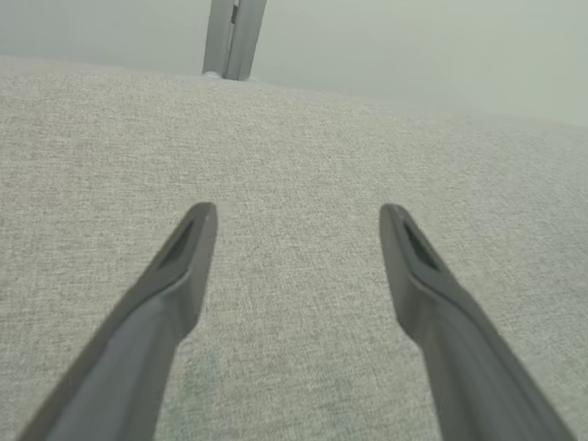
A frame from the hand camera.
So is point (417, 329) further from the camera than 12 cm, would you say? No.
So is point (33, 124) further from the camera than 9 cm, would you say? Yes.
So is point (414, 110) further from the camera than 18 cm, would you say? Yes.
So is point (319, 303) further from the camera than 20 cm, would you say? No.
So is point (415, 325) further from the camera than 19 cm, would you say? No.
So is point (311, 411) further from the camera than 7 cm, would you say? Yes.
